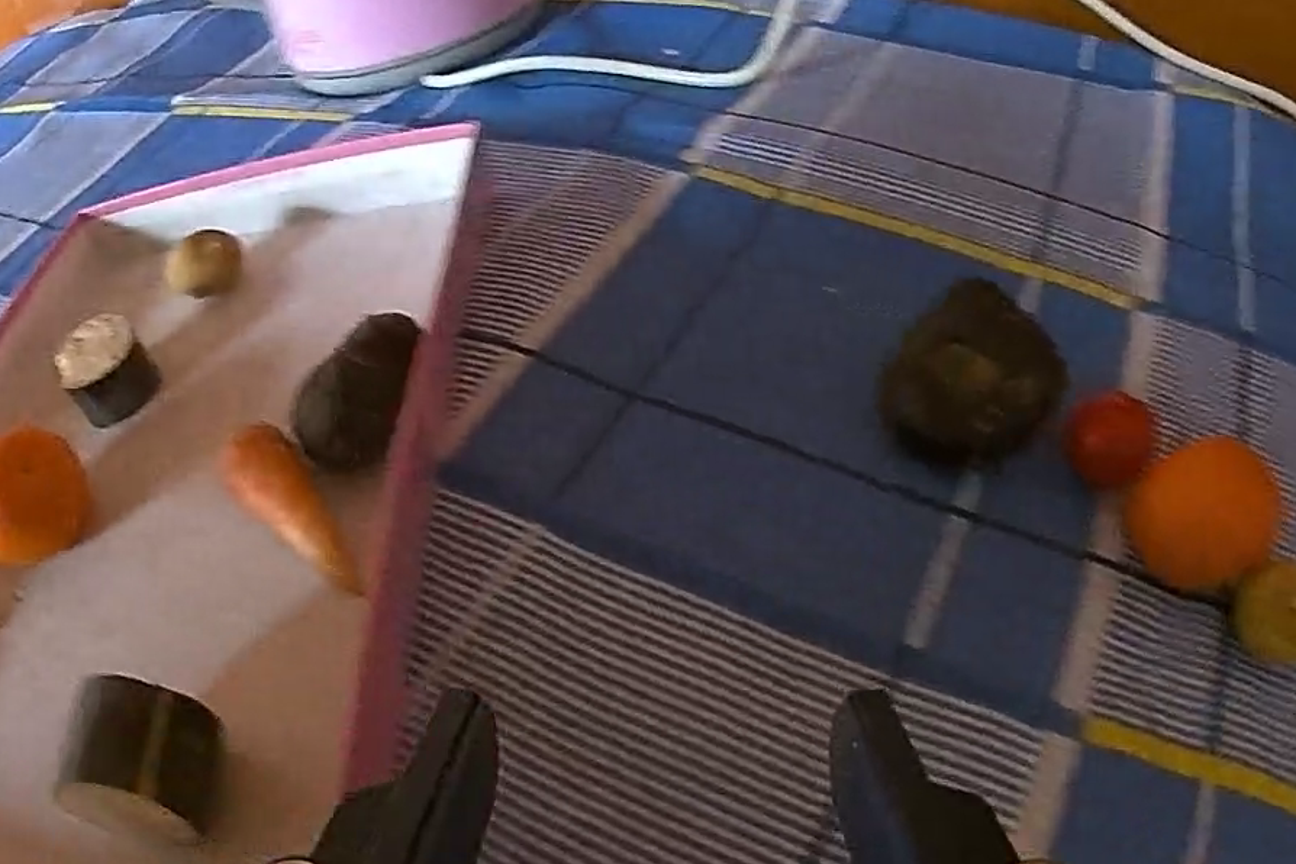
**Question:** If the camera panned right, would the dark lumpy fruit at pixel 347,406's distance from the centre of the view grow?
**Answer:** yes

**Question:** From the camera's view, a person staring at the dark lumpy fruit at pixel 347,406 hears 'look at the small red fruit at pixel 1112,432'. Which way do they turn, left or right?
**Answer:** right

